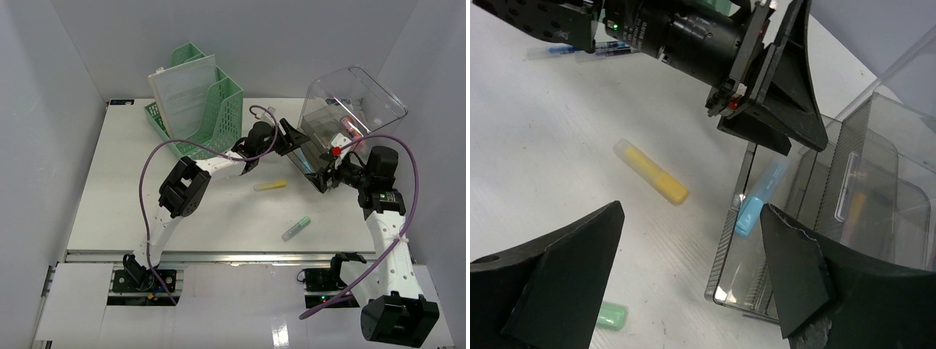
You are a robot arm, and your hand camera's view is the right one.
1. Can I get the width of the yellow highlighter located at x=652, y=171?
Approx. 2.6 cm.
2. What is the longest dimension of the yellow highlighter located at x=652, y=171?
Approx. 12.2 cm.
